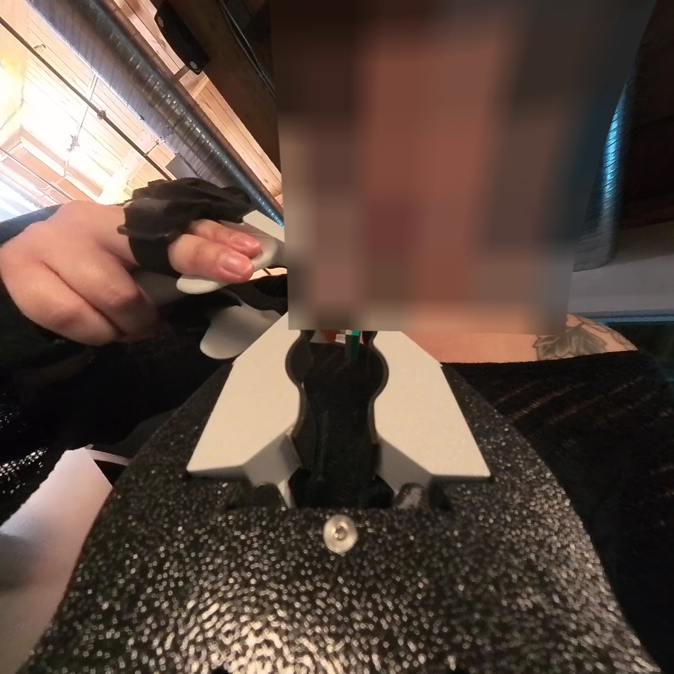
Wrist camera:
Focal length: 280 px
Relative to the camera, the spot at (266,252) sits at a depth of 14.0 centimetres.
For the spot at (61,212) versus the spot at (182,57), closer to the camera is the spot at (61,212).
The camera sees the spot at (368,366) at a depth of 10.9 centimetres.
Of the spot at (51,350) and the spot at (640,242), the one nearer the lens is the spot at (51,350).
The estimated depth of the spot at (19,486) from the camera is 22.0 centimetres.
As the crow flies, the spot at (368,366) to the spot at (19,486) is 30.0 centimetres.
From the spot at (182,57) to the spot at (640,242) it is 351.1 centimetres.
